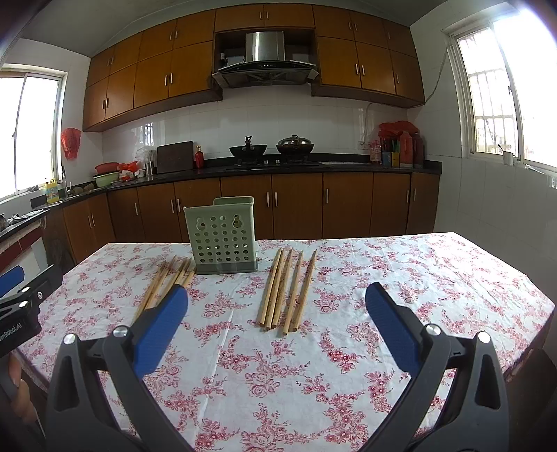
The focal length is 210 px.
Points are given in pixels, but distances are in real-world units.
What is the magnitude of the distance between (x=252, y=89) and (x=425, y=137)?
1.762 m

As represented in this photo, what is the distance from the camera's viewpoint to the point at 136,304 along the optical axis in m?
0.298

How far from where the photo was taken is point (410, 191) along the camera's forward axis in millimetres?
1520

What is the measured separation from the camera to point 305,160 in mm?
1727

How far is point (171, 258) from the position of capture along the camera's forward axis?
1.534 ft

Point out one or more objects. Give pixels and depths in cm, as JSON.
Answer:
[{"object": "tiled wall", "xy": [243, 125], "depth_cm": 185.4}]

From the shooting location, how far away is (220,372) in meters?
0.196

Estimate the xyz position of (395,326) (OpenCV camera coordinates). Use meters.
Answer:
(0.052, 0.044, 0.076)

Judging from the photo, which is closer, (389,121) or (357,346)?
(357,346)

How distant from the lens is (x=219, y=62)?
1.489 metres

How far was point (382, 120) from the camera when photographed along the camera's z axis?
1.851 meters

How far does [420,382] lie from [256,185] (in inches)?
59.07

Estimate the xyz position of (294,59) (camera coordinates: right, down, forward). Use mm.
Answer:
(169, -1658, 1644)

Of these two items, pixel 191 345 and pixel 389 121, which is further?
pixel 389 121

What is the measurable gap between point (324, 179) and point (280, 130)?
0.757m

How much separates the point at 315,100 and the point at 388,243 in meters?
1.802

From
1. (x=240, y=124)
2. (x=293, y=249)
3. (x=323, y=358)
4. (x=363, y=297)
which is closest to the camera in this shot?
(x=323, y=358)

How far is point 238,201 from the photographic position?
0.418 meters
